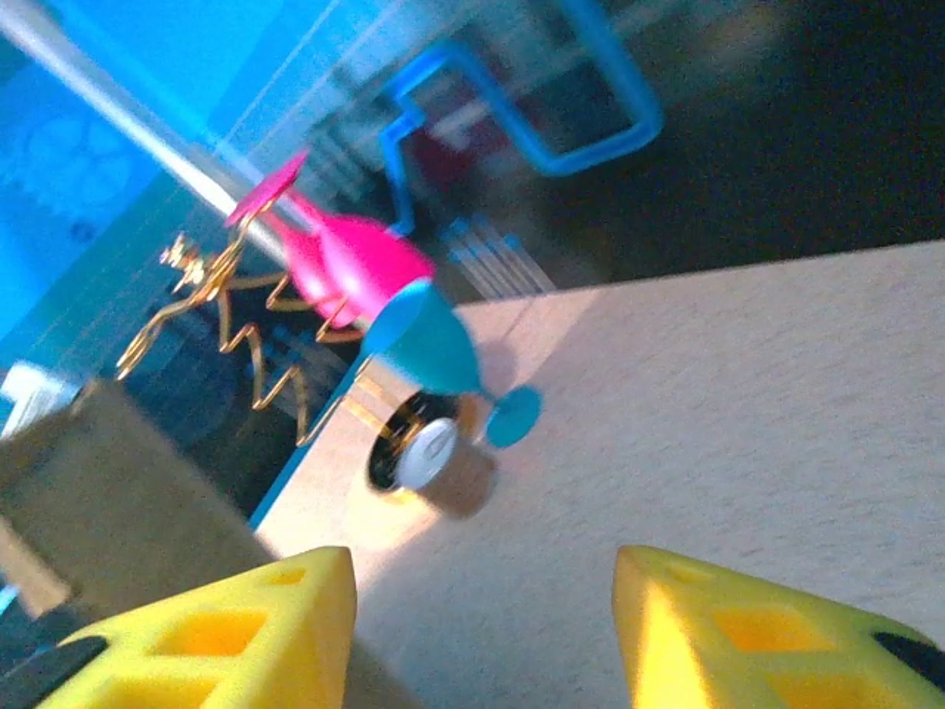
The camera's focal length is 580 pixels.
Is the gap between the fingertips and the box at pixel (105,488) smaller than 210mm?
[A] Yes [B] No
A
